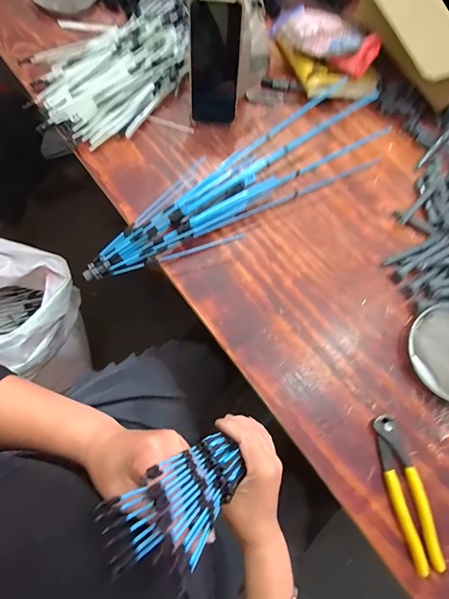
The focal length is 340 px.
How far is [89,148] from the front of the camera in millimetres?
550

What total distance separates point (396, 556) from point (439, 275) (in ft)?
1.21

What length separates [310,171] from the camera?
0.57 metres

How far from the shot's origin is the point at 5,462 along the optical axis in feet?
0.81

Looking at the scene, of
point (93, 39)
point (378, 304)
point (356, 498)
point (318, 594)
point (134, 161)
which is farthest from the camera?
point (318, 594)

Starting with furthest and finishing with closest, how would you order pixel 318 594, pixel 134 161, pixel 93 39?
pixel 318 594 > pixel 93 39 > pixel 134 161

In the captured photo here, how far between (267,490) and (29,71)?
736 millimetres

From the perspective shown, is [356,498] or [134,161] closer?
[356,498]

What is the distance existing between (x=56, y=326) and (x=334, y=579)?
103.3 cm

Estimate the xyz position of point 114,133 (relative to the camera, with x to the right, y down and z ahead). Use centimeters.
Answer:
(-17.7, -26.6, 55.9)

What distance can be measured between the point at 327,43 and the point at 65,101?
45.5 centimetres

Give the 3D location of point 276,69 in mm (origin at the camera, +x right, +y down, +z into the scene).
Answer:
(100, -438, 660)

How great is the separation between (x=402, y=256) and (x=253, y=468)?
1.249 ft

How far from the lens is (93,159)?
54.9 centimetres

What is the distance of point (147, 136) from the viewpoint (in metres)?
0.57

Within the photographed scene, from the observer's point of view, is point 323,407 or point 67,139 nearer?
point 323,407

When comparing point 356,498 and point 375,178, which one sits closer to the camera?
point 356,498

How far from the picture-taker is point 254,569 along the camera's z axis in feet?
1.04

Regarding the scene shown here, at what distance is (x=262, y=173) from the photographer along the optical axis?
0.57 meters

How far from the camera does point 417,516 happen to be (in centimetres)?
38.2

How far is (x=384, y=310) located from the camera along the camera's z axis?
488mm

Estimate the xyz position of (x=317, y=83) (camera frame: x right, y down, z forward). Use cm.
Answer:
(16.0, -37.2, 59.8)

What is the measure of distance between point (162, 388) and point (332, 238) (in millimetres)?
362
